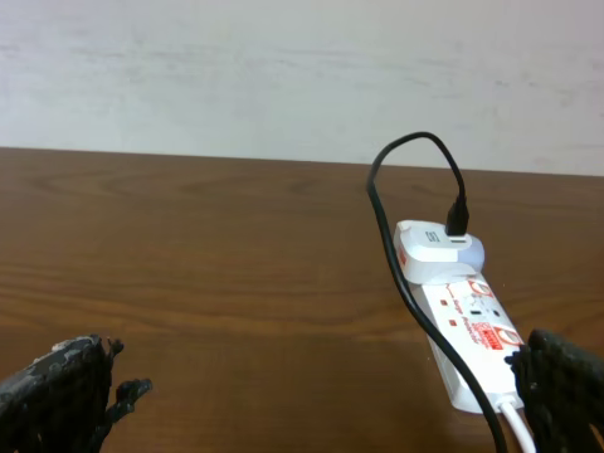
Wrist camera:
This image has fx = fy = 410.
**Question:** The pale wall @ (287, 76) is how far from pixel (578, 98)?
A. 41.8 cm
B. 25.8 cm
C. 67.9 cm
D. 15.9 cm
**Answer:** A. 41.8 cm

**Question:** I'd like the distance from the camera to pixel (132, 322).
A. 50.0 cm
B. 32.2 cm
C. 13.4 cm
D. 20.8 cm
**Answer:** B. 32.2 cm

**Question:** camera to the strip @ (471, 334) distance pls
A. 44.6 cm
B. 29.4 cm
C. 19.4 cm
D. 67.6 cm
**Answer:** B. 29.4 cm

**Question:** Say the depth of the pale wall @ (287, 76).
A. 39.1 cm
B. 55.7 cm
**Answer:** B. 55.7 cm

**Question:** In this photo, does pixel (225, 282) lie less than 20 cm from the point the shot was taken from?
A. Yes
B. No
**Answer:** B. No

**Question:** How far does the camera sit from pixel (578, 98)?
A. 57.7 cm
B. 83.0 cm
**Answer:** A. 57.7 cm

